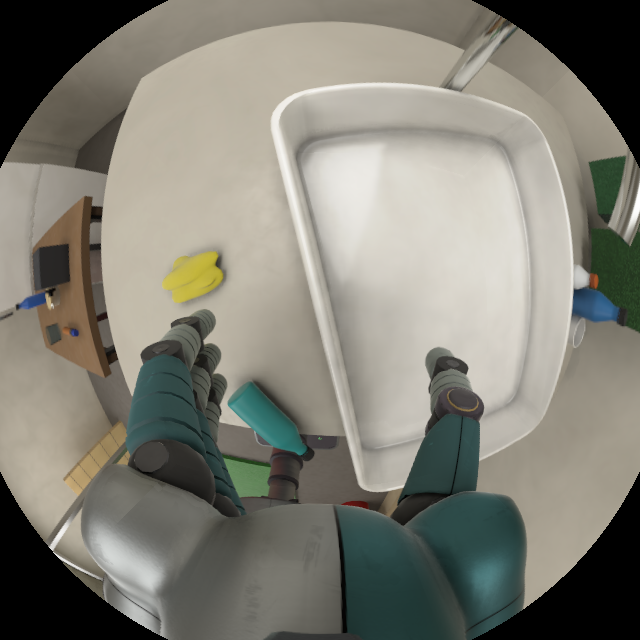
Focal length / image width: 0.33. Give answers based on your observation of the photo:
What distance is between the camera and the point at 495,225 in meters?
0.260

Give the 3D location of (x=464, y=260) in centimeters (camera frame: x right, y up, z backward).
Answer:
(23.6, 9.7, -28.4)

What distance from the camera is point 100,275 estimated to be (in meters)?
1.016

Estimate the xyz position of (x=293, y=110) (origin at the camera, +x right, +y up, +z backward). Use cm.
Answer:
(-3.0, 23.9, -15.8)

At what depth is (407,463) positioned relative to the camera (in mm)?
337

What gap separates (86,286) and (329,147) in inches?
31.89

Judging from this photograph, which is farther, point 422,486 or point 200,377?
point 200,377

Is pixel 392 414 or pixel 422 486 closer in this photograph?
pixel 422 486

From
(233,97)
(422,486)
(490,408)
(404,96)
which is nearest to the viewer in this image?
(422,486)

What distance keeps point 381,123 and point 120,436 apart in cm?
377.6

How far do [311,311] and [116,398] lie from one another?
3047 millimetres

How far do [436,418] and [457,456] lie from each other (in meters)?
0.045

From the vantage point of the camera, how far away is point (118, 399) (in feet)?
5.496

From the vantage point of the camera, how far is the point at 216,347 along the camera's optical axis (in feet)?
0.649

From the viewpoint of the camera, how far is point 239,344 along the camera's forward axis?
1.196 feet

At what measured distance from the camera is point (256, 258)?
32.1cm

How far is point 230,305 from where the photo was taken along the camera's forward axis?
1.131 feet

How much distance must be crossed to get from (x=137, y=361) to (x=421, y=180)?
71.9 cm

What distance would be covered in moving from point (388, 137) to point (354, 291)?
0.857ft

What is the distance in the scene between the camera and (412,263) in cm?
29.3

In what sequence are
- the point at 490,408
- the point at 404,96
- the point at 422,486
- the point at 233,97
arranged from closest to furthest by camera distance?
the point at 422,486 → the point at 404,96 → the point at 233,97 → the point at 490,408

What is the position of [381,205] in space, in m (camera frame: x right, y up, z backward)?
(0.090, 0.167, -0.271)
